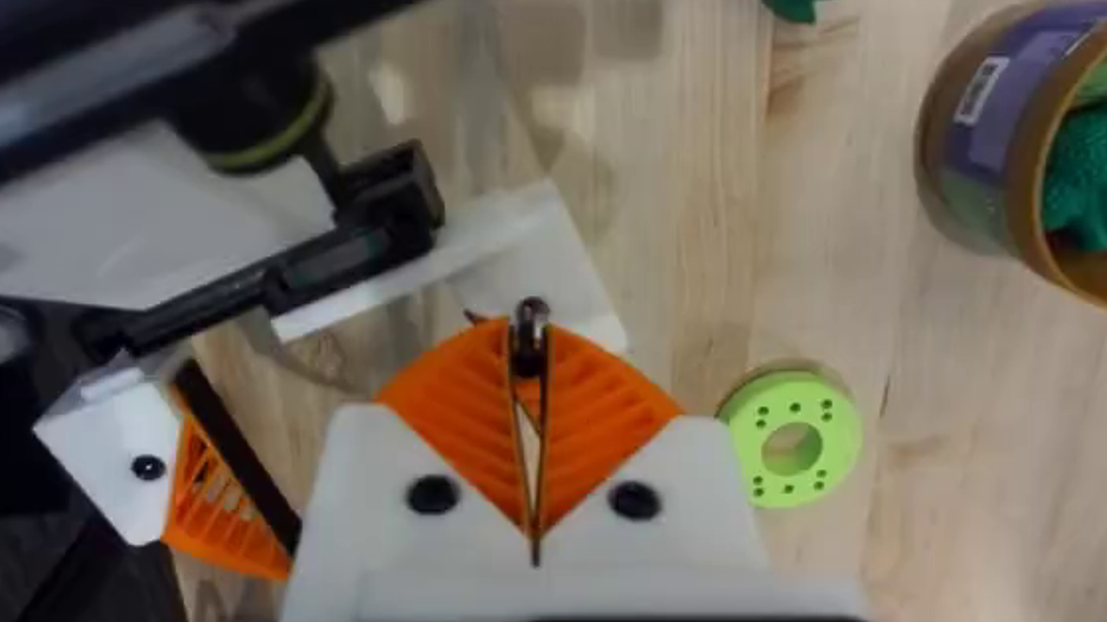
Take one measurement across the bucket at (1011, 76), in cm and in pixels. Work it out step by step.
Physical size: about 12.7 cm
Edge pixels: (1028, 4), (1028, 265)
Size in the image = 265 - 4 = 261 px
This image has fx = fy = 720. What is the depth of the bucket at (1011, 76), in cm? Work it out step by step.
Distance from the camera = focal length * physical size / size in the image = 720 * 12.7 / 261 = 35.0 cm
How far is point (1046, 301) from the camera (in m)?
0.432
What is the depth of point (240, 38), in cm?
6.8
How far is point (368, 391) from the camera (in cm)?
41.9
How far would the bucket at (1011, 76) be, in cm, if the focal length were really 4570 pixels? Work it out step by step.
Distance from the camera = focal length * physical size / size in the image = 4570 * 12.7 / 261 = 222.4 cm
